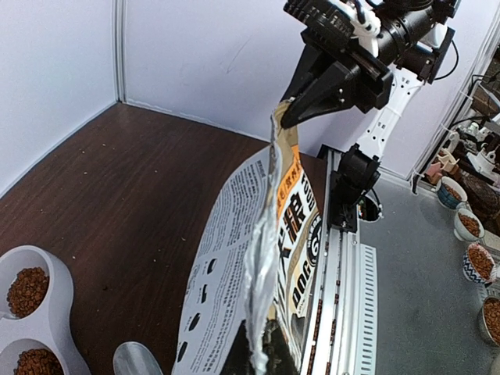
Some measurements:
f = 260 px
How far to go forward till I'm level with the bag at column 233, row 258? 108 mm
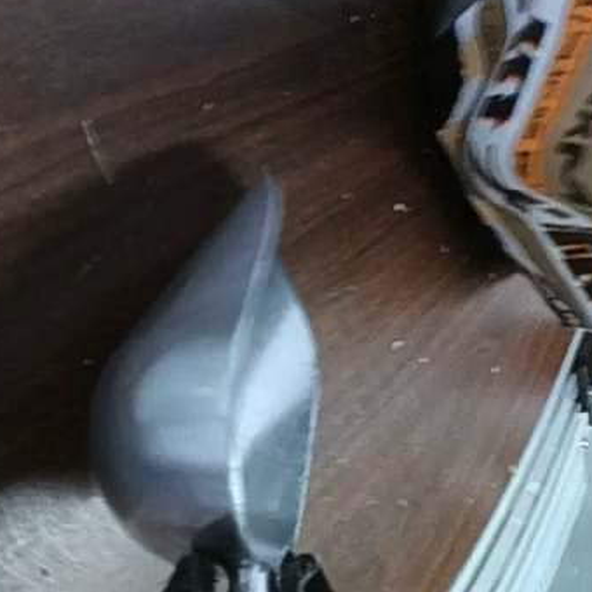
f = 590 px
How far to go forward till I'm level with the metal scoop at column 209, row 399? 14 mm
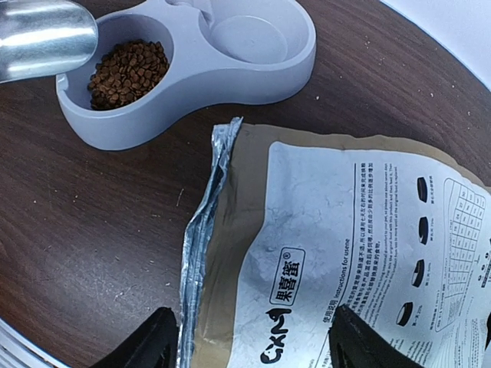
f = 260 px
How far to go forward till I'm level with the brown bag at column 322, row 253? 54 mm
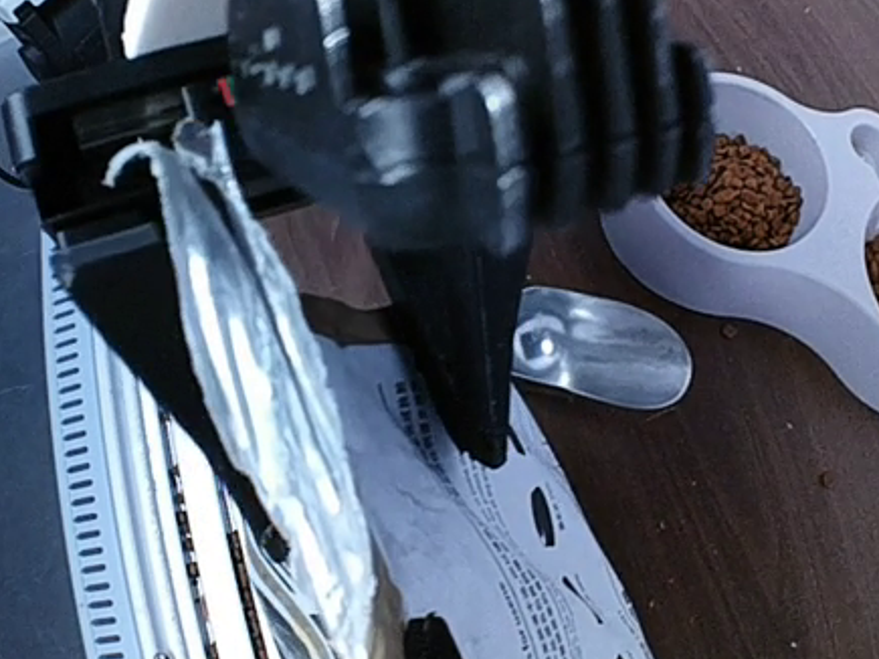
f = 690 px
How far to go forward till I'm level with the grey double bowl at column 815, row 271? 247 mm
